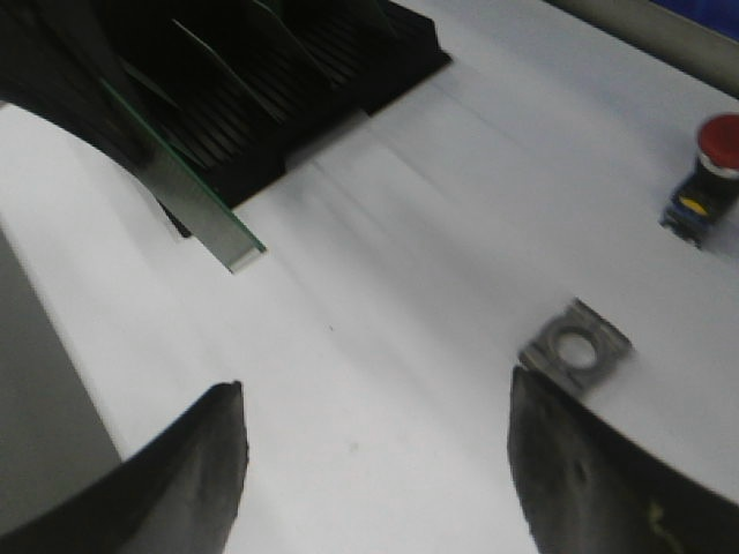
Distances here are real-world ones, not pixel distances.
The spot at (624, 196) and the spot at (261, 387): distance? About 26.4 cm.
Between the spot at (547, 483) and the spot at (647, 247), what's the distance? Close to 29.9 cm.
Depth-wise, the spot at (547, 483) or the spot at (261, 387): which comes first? Closer: the spot at (547, 483)
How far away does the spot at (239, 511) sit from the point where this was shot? 29.9 cm or so.
